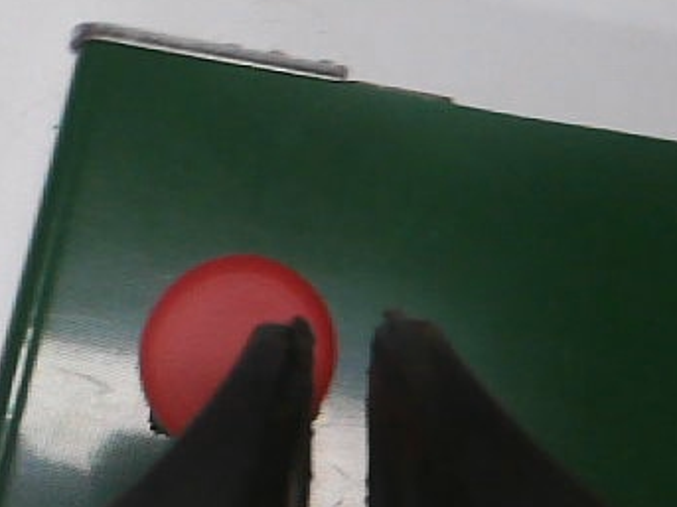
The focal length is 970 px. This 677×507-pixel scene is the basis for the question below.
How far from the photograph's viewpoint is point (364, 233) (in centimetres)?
26.9

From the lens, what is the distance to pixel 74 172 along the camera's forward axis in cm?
26.0

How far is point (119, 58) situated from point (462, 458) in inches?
8.11

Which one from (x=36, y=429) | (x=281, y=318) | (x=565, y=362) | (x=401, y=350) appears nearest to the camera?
(x=401, y=350)

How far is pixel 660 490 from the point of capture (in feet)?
0.876

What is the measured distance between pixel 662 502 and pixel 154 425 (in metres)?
0.136

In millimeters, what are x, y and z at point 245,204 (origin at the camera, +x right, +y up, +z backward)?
(-25, 14, -265)

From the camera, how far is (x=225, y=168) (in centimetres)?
26.6

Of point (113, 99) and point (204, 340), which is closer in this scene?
point (204, 340)

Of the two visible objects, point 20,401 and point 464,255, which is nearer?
point 20,401

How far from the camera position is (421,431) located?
9.4cm

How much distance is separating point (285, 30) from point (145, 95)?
0.095 metres

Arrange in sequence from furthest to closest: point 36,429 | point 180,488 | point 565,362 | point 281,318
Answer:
point 565,362
point 36,429
point 281,318
point 180,488

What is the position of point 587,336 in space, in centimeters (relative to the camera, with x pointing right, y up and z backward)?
(6.9, -2.3, -27.2)

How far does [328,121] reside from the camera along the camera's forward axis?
0.272 meters

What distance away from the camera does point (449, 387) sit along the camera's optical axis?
0.102 m

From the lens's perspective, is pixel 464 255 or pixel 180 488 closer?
pixel 180 488

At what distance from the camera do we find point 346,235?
0.268 metres

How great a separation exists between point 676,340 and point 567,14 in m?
0.144

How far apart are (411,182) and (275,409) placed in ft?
0.594

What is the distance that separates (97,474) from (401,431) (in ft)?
0.533

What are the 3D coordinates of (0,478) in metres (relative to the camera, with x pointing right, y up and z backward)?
(-0.082, -0.054, -0.245)

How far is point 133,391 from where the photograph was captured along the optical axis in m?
0.253
